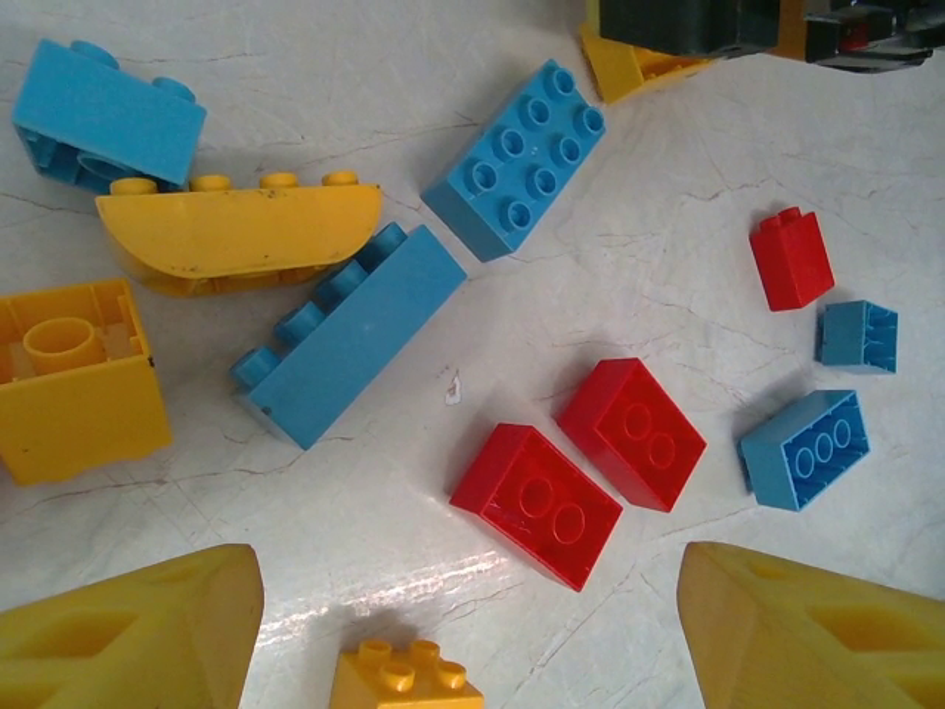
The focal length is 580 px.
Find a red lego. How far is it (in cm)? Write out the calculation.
Pixel: (523, 488)
Opposite edges: (478, 455), (605, 544)
Apparent size = sqrt((605 - 478)**2 + (544 - 455)**2) = 155 px
Physical size ~ 5.2 cm
Depth = focal length * physical size / apparent size = 580 * 5.2 / 155 = 19.5 cm
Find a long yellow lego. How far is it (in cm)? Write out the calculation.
Pixel: (208, 240)
Opposite edges: (111, 239), (375, 228)
Apparent size = sqrt((375 - 111)**2 + (239 - 228)**2) = 264 px
Physical size ~ 5.8 cm
Depth = focal length * physical size / apparent size = 580 * 5.8 / 264 = 12.7 cm
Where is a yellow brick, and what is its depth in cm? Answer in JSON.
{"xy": [375, 678], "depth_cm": 15.3}
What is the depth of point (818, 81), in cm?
30.7
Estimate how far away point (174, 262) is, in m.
0.124
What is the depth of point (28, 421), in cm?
11.5
